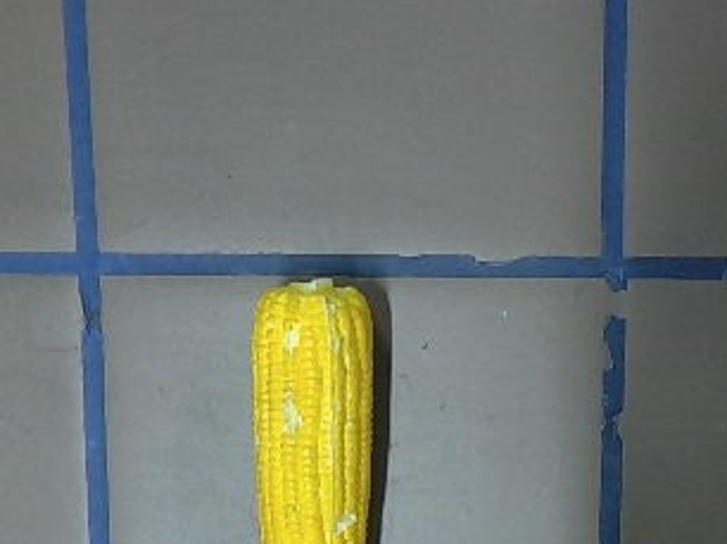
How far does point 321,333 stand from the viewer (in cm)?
45.9

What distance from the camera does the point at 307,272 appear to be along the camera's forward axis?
19.94 inches

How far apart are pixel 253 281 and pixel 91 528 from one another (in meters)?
0.140

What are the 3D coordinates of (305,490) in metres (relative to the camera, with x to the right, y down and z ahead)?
(-0.025, 0.092, 0.464)

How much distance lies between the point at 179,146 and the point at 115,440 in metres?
0.138

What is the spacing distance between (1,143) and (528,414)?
265mm

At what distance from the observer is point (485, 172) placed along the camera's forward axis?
0.493m

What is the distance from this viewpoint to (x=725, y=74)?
47.7 centimetres

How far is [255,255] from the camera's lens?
1.672 feet

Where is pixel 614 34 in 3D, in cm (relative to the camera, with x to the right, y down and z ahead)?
(10.9, -10.3, 48.3)

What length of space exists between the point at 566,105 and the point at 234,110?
0.481 feet

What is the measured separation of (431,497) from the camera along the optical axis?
50.3 cm

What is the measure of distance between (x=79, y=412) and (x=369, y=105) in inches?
7.61

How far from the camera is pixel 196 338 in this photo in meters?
0.515

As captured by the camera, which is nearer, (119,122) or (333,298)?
(333,298)

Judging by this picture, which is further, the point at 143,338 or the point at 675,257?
the point at 143,338

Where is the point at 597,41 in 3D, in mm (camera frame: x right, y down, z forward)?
(102, -100, 484)

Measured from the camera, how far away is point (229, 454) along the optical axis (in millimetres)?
516

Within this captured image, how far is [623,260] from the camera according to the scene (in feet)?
1.593

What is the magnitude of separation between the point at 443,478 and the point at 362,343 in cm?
8.0
